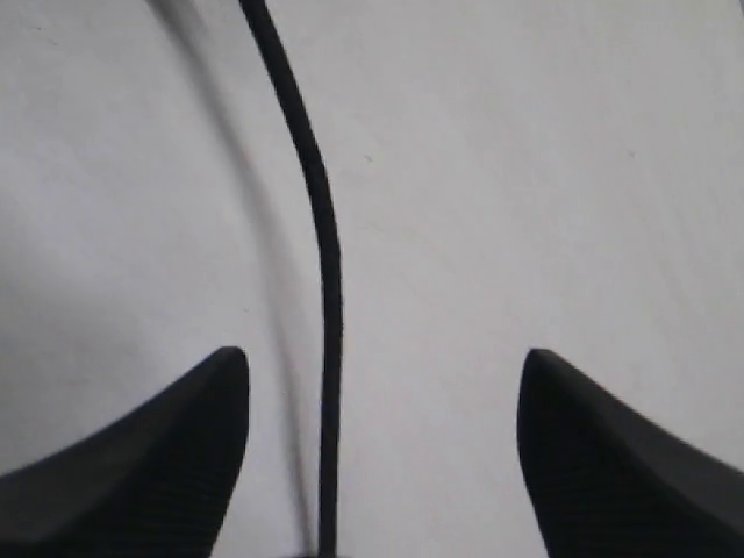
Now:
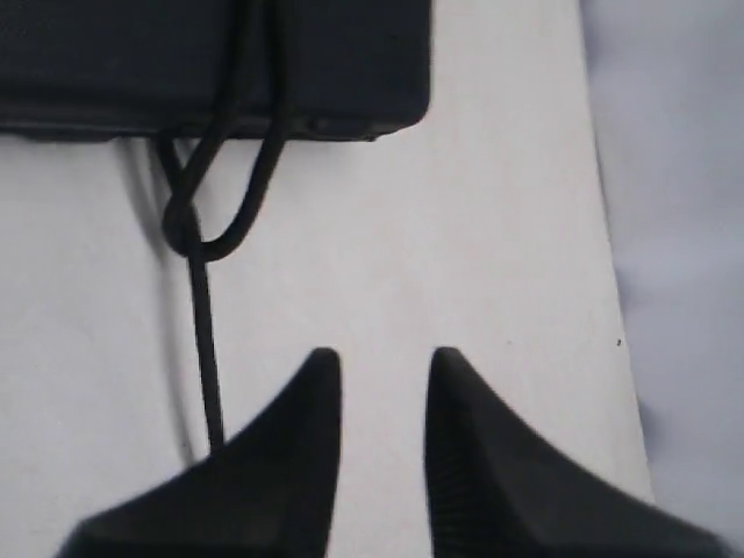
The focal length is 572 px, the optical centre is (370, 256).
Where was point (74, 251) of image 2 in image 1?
[31, 31]
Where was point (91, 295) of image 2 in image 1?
[66, 89]
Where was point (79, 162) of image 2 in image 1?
out of view
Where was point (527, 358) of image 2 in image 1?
[656, 173]
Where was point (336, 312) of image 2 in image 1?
[395, 114]
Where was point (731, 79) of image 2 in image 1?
out of view
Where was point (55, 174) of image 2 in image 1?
out of view
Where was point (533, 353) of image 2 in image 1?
[663, 167]
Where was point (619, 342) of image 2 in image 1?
out of view
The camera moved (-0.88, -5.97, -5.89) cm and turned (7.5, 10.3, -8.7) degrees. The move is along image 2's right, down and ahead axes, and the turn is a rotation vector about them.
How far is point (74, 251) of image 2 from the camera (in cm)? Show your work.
In image 1: (31, 31)
Lens distortion: small
Without the rotation = (31, 31) rotated by (-7.5, -10.3, 8.7) degrees = (-65, 32)
Shift in y = 32 - 251 = -219 px
Pixels from centre = 32 - 256 = -224 px
Depth = (focal length · move down - pixels from centre · move ahead) / shift = (572 · (-5.97) - (-224) · (-5.89)) / (-219) = (-3414.84 - 1319.36) / (-219) = -4734.2 / (-219) = 21.6 cm
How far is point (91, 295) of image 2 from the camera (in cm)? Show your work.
In image 1: (66, 89)
Lens distortion: small
Without the rotation = (66, 89) rotated by (-7.5, -10.3, 8.7) degrees = (-39, 98)
Shift in y = 98 - 295 = -197 px
Pixels from centre = 98 - 256 = -158 px
Depth = (focal length · move down - pixels from centre · move ahead) / shift = (572 · (-5.97) - (-158) · (-5.89)) / (-197) = (-3414.84 - 930.62) / (-197) = -4345.46 / (-197) = 22.1 cm
